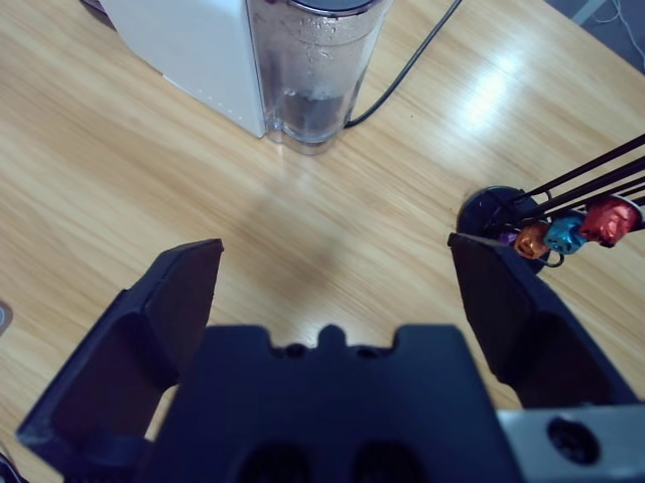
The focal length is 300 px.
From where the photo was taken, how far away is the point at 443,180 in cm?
34.1

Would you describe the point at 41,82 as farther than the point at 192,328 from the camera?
Yes

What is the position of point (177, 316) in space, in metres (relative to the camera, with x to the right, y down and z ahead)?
(-0.046, 0.018, 0.089)

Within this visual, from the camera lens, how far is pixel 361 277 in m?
0.31

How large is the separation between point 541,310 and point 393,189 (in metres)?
0.27

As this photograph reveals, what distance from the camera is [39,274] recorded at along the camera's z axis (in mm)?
268

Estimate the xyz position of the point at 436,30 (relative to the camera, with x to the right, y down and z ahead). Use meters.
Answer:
(0.132, -0.282, 0.370)

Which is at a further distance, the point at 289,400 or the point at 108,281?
the point at 108,281

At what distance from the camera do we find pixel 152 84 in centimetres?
31.3

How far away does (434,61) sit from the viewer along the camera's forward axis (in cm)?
36.6

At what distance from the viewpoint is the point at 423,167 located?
0.34 m

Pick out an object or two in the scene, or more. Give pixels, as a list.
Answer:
- black cable [407, 65]
- black wire capsule stand [550, 205]

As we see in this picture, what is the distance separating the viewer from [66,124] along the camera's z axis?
0.961ft

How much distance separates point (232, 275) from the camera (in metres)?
0.29

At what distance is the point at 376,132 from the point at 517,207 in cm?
17.9

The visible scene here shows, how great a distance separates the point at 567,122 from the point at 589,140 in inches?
1.43

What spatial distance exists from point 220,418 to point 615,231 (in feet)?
0.85
